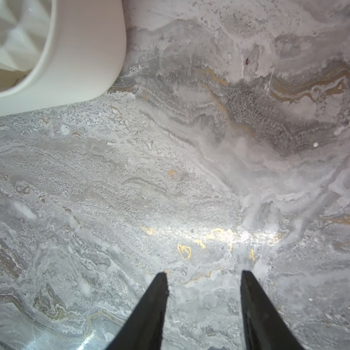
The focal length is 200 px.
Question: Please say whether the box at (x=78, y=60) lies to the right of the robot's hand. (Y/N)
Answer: N

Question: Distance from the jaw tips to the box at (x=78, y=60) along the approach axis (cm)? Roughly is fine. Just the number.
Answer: 7

